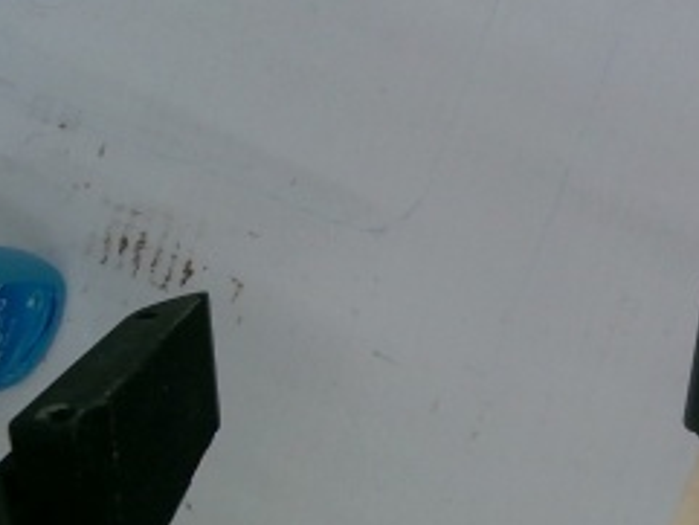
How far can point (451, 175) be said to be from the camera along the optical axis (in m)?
0.362

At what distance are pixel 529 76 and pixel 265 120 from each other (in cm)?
15.6

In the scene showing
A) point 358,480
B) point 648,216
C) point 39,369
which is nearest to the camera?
point 648,216

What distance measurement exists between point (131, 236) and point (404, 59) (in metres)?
0.196

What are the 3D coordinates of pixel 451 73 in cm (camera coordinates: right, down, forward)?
(5.9, -10.9, 36.6)

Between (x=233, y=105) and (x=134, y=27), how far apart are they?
8.3 cm

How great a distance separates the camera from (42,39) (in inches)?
16.51

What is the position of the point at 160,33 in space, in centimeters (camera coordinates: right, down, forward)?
(-11.5, -14.1, 40.3)

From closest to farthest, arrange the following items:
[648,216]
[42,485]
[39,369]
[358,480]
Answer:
[42,485], [648,216], [358,480], [39,369]

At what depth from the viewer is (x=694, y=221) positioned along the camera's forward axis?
0.335 meters

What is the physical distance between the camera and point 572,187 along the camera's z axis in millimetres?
348

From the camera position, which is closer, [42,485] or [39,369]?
[42,485]

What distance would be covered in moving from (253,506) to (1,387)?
0.548ft

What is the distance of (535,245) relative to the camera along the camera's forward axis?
350 millimetres

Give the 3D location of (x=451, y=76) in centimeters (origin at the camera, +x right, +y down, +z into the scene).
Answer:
(5.9, -10.7, 36.6)

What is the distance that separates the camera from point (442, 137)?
364mm

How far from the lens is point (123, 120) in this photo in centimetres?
40.4

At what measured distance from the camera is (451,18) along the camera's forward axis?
0.368 metres

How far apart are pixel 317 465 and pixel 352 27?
25.9 cm

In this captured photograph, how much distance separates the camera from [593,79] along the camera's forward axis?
13.79 inches

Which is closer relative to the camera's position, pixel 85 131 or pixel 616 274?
pixel 616 274

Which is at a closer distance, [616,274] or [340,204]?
[616,274]
